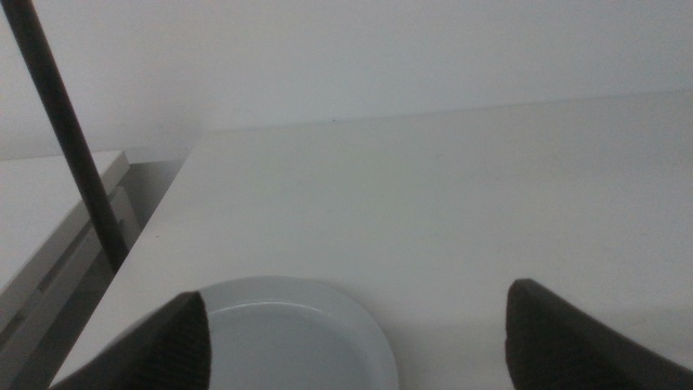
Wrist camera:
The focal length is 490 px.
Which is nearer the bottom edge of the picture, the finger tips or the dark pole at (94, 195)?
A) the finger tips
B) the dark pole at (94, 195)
A) the finger tips
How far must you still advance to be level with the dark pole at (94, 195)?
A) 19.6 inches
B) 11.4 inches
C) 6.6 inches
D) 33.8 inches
B) 11.4 inches
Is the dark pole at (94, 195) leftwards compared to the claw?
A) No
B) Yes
B) Yes
